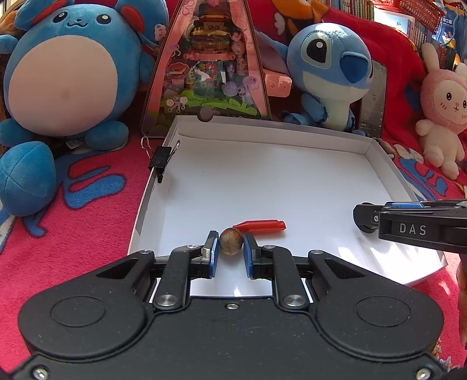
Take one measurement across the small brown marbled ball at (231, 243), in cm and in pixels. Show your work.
Actual size: about 2.1 cm
Edges: (231, 227), (231, 255)
Size in pixels = 255 - 227 = 28 px
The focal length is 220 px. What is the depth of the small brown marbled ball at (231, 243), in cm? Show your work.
Distance from the camera = focal length * actual size / size in pixels = 220 * 2.1 / 28 = 16.5 cm
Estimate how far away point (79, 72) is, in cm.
16.8
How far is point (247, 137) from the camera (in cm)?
28.5
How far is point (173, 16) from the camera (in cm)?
17.8
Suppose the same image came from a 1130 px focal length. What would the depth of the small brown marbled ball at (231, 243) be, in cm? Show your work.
Distance from the camera = focal length * actual size / size in pixels = 1130 * 2.1 / 28 = 84.8 cm
